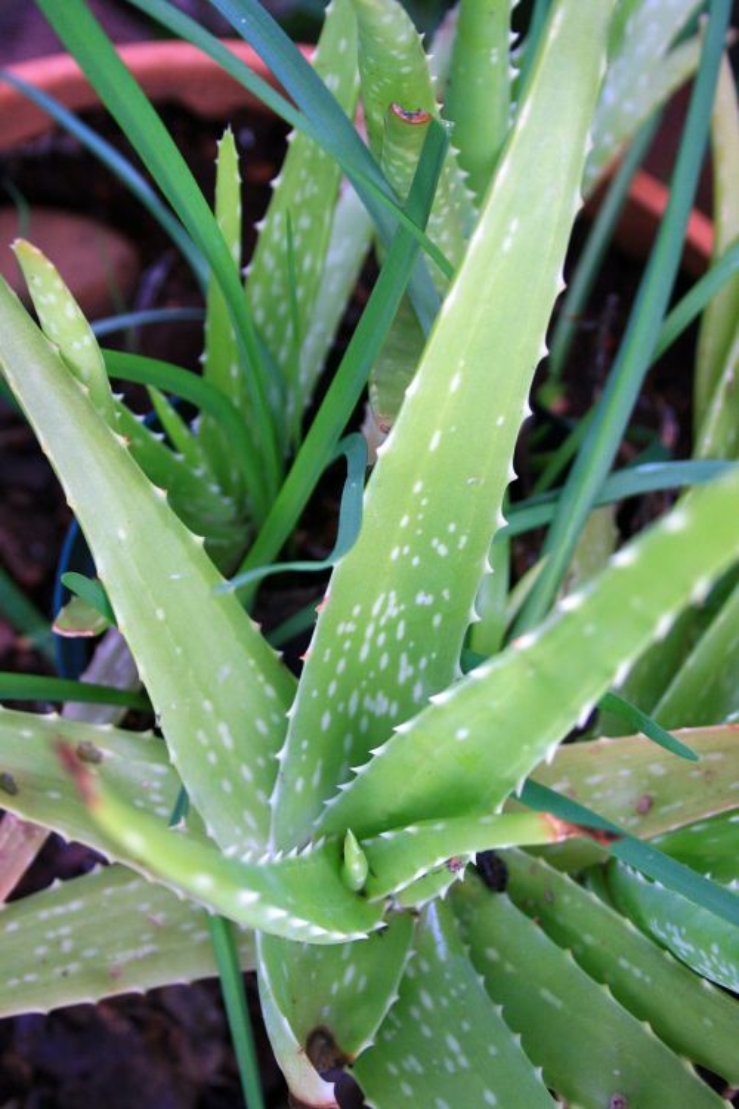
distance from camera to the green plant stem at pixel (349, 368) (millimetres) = 493
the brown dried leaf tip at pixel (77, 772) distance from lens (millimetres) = 341
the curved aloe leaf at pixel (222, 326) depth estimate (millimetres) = 587
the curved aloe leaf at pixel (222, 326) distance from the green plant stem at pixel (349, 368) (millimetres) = 111
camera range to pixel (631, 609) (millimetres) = 348
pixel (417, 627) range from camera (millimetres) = 487
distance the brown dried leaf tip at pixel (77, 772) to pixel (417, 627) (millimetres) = 169
